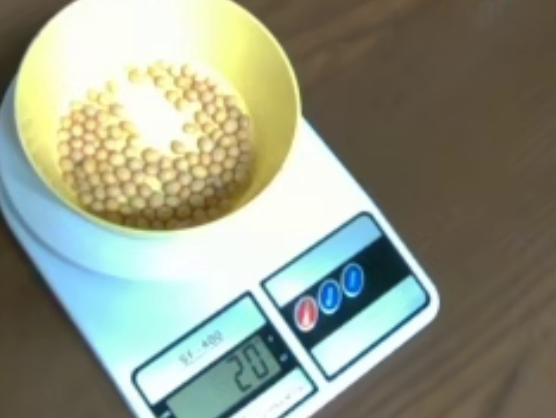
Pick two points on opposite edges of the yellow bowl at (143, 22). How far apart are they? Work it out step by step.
Actual size ~ 11.7 cm
Edge pixels: (62, 12), (250, 200)
Apparent size = sqrt((250 - 62)**2 + (200 - 12)**2) = 266 px
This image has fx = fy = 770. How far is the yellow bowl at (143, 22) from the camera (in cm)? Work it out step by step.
Depth = focal length * actual size / apparent size = 770 * 11.7 / 266 = 33.9 cm
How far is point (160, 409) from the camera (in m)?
0.337
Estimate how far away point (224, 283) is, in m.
0.359
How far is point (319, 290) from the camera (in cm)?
36.7
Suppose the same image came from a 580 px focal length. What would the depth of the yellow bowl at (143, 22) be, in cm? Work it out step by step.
Depth = focal length * actual size / apparent size = 580 * 11.7 / 266 = 25.5 cm
